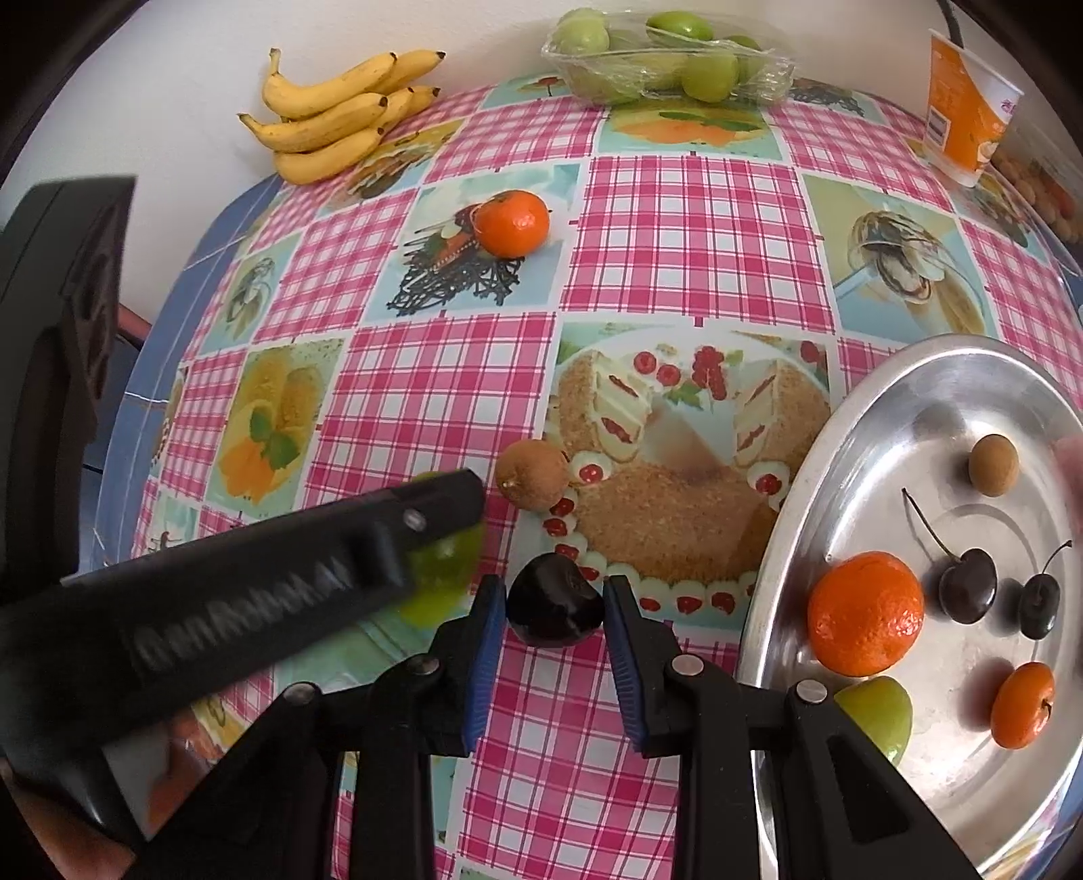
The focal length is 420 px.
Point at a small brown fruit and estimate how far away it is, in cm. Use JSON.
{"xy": [532, 468], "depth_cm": 13.7}
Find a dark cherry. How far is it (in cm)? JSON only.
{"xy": [554, 609], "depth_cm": 11.0}
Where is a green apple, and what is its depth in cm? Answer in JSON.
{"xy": [874, 694], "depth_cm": 8.3}
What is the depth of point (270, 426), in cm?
21.5
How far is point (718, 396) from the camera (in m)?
0.15
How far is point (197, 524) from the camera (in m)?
0.22
